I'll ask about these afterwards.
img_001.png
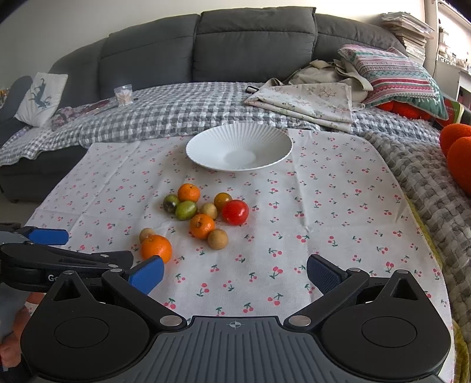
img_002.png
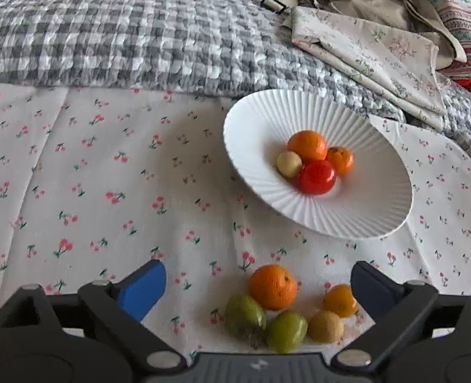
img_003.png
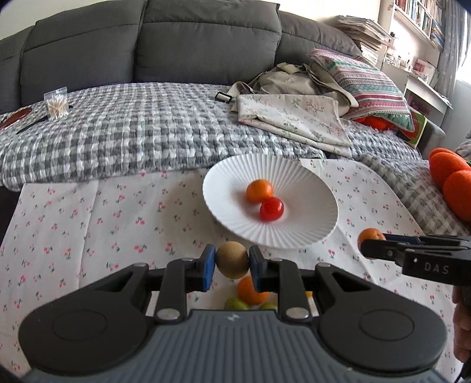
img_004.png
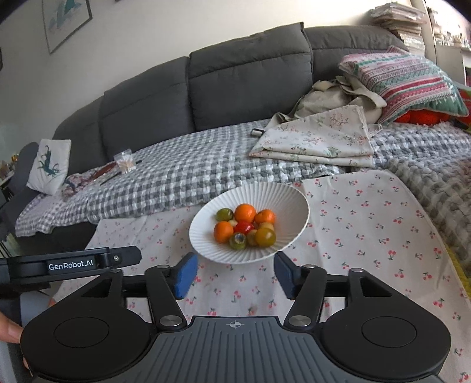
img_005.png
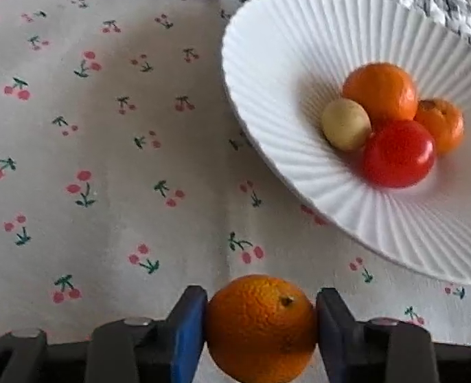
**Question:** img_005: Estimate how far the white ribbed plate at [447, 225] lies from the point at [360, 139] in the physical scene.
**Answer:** About 2.5 inches

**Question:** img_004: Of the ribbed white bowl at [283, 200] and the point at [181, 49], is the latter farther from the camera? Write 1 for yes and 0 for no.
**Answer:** 1

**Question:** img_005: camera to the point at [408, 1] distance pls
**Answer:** About 14.0 inches

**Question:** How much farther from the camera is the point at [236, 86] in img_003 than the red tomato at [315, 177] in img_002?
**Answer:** 15.3 inches

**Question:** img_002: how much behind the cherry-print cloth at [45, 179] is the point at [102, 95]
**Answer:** About 3.4 inches

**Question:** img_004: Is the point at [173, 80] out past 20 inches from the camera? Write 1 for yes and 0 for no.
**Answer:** 1

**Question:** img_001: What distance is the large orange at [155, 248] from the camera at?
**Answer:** About 10.0 inches

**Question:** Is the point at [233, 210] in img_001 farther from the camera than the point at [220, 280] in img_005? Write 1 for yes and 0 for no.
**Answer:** 1

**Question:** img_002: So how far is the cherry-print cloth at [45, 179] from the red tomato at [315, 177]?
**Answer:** About 10.3 inches

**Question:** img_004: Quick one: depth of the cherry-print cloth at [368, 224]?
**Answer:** About 12.6 inches

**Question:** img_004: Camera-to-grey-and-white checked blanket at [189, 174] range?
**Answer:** About 21.9 inches

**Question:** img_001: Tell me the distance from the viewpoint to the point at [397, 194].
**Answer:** About 12.4 inches

